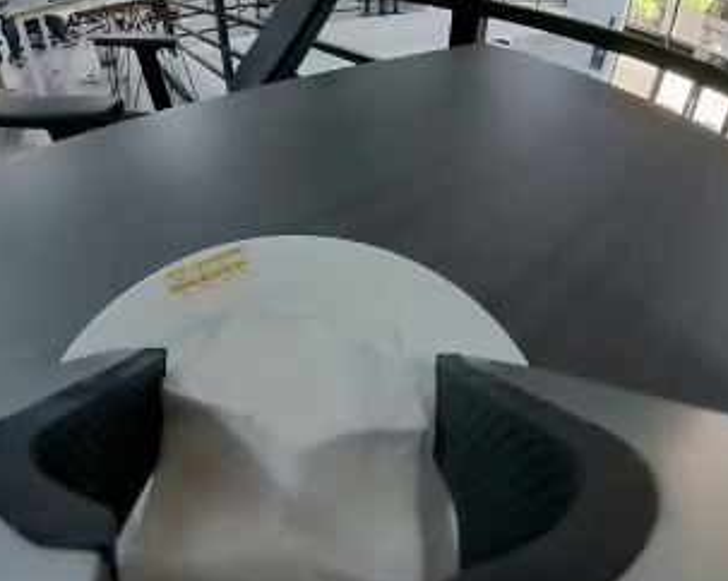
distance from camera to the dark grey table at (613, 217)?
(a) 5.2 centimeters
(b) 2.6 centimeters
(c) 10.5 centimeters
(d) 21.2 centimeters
(d) 21.2 centimeters
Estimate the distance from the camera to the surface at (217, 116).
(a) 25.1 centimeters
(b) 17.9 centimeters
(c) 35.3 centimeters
(a) 25.1 centimeters
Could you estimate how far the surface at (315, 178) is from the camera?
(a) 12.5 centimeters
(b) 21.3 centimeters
(b) 21.3 centimeters
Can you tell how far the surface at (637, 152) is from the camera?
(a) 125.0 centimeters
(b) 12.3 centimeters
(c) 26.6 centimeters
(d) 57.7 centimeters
(c) 26.6 centimeters
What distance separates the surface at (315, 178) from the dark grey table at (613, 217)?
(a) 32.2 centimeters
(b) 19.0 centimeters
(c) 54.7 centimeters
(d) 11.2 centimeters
(b) 19.0 centimeters
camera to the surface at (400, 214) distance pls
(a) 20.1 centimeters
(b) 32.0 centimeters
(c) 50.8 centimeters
(a) 20.1 centimeters
